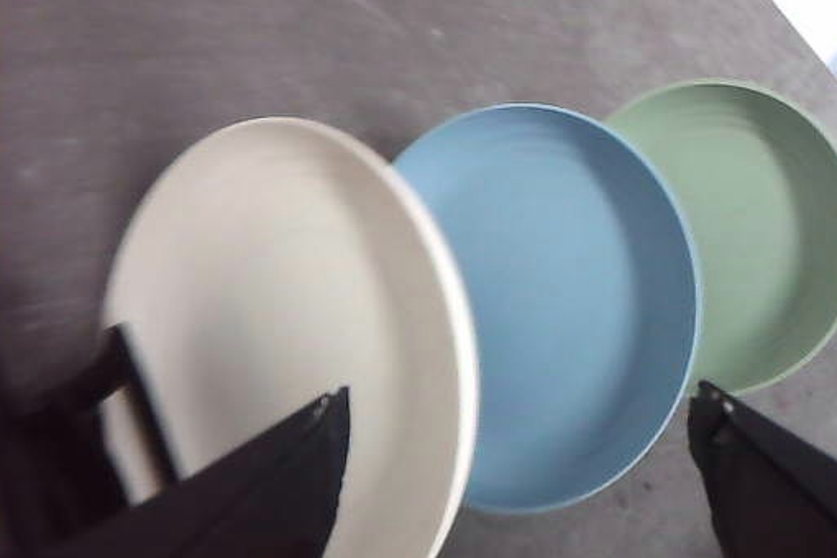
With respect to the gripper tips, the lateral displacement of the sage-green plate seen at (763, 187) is six inches right.
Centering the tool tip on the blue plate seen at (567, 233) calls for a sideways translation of one inch right.
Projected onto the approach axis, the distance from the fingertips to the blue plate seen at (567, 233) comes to ten inches.
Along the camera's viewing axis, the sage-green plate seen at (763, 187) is eighteen inches out.
